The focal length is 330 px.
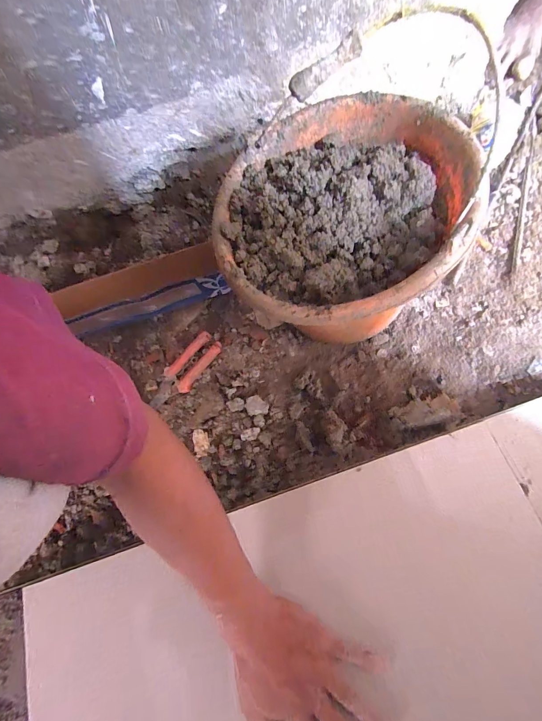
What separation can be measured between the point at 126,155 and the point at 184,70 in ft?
0.480

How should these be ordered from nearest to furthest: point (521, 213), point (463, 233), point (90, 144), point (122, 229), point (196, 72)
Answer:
point (463, 233)
point (196, 72)
point (90, 144)
point (521, 213)
point (122, 229)

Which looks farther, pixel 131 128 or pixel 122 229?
pixel 122 229

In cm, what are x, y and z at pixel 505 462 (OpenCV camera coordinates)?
(27.5, 12.0, 38.3)

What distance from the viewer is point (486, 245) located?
1.716 feet

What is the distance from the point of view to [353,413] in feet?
1.463

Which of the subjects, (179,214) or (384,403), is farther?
(179,214)

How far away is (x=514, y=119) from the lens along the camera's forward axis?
57.4cm

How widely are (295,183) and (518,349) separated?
0.381 m

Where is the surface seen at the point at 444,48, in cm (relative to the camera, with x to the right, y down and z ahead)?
(28.1, -50.4, 52.6)

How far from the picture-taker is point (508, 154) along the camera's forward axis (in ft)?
1.861

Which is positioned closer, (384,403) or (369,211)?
(369,211)

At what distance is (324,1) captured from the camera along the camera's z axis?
0.417 meters

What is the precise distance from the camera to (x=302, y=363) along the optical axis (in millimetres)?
485

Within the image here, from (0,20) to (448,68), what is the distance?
2.102 ft

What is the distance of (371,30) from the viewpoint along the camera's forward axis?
0.452 metres

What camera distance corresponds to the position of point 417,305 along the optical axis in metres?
0.491

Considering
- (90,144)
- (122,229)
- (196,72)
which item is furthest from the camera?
(122,229)

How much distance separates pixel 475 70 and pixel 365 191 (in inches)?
20.21

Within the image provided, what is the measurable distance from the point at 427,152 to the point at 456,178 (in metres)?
0.054

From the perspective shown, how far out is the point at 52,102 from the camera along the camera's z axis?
0.428 m

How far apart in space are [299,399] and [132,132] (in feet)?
1.494

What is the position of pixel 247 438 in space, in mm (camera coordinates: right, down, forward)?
(-33, 110, 469)
